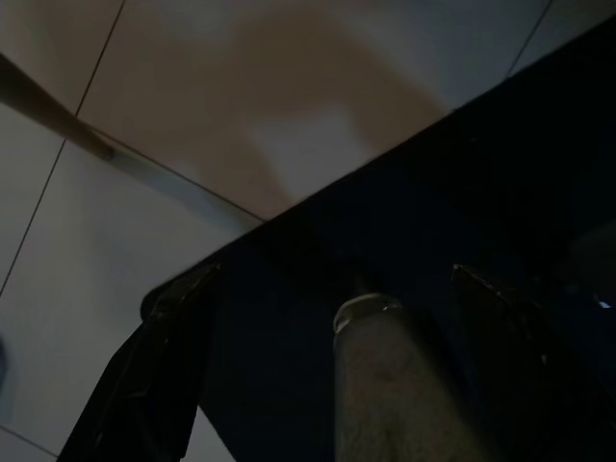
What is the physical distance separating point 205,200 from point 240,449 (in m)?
0.39

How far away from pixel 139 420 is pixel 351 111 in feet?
1.72

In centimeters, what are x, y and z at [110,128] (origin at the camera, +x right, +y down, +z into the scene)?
(-29.5, -15.1, 55.5)

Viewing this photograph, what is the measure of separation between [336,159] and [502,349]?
48.3 centimetres

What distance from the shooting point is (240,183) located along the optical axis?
0.56 m

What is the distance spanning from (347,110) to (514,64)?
0.24 metres

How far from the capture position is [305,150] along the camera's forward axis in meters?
0.55

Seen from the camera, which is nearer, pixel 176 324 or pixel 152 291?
pixel 176 324

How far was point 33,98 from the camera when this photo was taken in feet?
1.14

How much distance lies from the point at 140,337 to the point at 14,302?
664 mm

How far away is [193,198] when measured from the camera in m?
0.56

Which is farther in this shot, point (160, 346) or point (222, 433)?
point (222, 433)

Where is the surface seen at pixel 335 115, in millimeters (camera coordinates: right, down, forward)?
(35, -164, 543)

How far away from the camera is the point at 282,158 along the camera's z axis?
0.55 meters

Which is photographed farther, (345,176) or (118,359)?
(345,176)

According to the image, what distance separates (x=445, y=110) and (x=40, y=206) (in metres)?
0.61

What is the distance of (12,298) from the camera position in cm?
58.0

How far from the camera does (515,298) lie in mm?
83

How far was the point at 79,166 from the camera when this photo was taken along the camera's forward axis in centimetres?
55.5

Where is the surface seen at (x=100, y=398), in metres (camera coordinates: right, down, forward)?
(-0.036, 0.029, 0.065)

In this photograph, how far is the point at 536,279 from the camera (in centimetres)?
53.3
